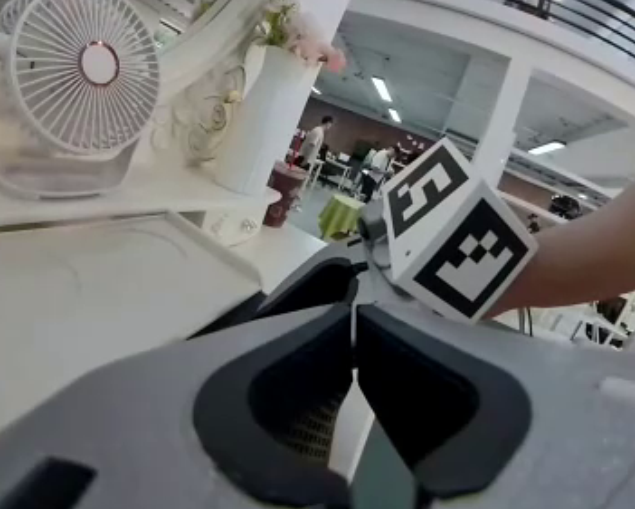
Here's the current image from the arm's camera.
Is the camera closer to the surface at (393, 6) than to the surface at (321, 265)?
No
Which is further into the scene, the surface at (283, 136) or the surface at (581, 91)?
The surface at (581, 91)
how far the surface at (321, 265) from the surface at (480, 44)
282 cm
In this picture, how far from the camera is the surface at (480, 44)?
172 cm
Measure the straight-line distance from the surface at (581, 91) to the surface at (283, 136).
300 cm
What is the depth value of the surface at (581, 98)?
163 cm
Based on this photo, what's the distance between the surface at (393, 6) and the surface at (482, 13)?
91 cm
